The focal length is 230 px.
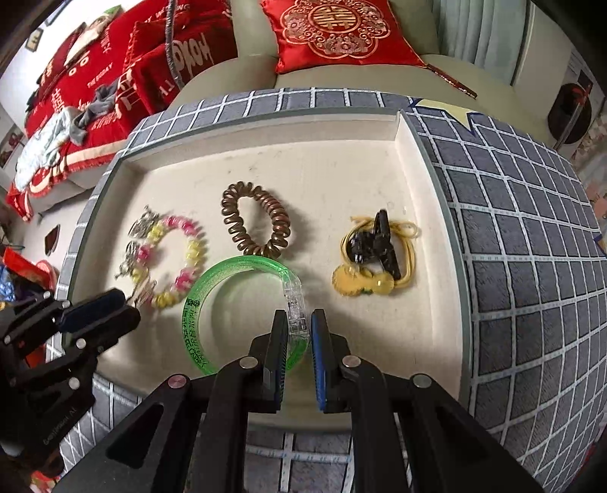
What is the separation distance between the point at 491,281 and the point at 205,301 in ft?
0.660

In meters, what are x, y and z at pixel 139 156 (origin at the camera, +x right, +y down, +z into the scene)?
(-0.170, -0.111, 0.192)

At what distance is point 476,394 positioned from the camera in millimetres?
99

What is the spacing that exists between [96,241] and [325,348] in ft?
0.759

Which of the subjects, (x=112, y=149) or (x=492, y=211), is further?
(x=112, y=149)

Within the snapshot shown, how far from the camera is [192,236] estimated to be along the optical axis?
0.541 feet

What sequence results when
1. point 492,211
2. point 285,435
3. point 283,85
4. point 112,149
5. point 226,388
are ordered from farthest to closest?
point 112,149 → point 283,85 → point 492,211 → point 285,435 → point 226,388

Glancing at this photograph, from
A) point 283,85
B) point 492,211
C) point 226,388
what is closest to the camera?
point 226,388

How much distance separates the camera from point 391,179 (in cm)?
16.3

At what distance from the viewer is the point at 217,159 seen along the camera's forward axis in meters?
0.196

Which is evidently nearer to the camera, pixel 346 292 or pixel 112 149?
pixel 346 292

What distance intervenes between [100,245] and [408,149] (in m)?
0.293

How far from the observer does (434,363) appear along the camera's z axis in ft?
0.368

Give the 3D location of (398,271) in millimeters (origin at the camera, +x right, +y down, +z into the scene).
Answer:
(57, 7, 124)

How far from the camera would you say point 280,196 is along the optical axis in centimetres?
16.8

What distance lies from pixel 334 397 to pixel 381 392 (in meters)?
0.016

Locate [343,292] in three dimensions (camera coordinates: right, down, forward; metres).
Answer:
(0.027, 0.019, 0.131)

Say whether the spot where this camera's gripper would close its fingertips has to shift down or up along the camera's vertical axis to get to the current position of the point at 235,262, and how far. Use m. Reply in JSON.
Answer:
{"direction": "up", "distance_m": 0.034}

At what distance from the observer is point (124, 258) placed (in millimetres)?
171

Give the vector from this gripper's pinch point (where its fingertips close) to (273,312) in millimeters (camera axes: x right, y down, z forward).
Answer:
(-15, -5, 7)

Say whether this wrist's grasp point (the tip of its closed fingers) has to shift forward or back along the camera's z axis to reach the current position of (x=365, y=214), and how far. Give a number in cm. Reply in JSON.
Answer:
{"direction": "forward", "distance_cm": 2.5}

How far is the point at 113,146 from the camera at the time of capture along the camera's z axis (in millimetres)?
646

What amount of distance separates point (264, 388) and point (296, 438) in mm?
75

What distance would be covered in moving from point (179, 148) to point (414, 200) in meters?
0.215

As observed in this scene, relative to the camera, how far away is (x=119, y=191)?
0.194m

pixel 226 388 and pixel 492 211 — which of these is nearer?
pixel 226 388

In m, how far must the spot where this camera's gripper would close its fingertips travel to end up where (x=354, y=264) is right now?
0.046
